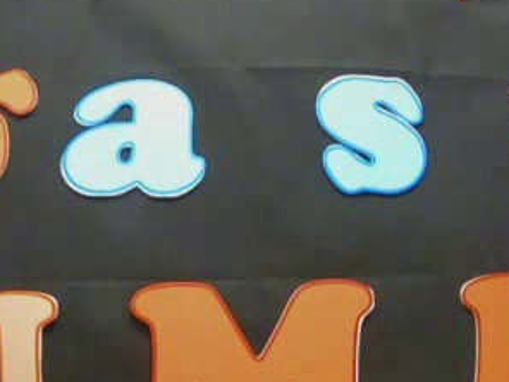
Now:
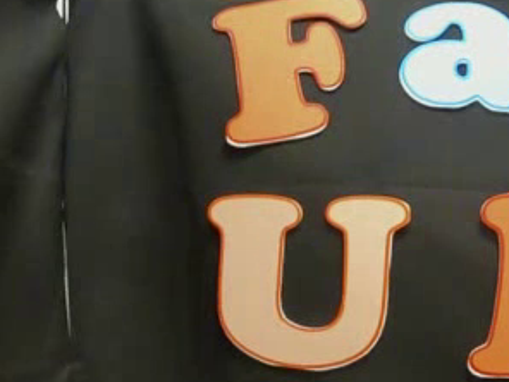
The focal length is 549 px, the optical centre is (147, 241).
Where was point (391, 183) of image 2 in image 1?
[42, 277]
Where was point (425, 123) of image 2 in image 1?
[82, 212]
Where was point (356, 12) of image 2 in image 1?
[28, 98]
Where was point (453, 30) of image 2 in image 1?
[124, 111]
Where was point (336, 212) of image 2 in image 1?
out of view
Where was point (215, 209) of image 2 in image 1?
out of view
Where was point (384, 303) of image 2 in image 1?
out of view
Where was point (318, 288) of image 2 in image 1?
out of view
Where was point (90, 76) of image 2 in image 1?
out of view
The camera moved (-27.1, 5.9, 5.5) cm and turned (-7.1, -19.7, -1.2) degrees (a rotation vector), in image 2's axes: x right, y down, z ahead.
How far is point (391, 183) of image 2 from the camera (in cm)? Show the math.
Same point in image 1: (42, 277)
Lens distortion: too large to triangulate
Estimated depth ≈ 86.3 cm
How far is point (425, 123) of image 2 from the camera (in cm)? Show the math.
Same point in image 1: (82, 212)
Lens distortion: too large to triangulate
Estimated depth ≈ 83.8 cm
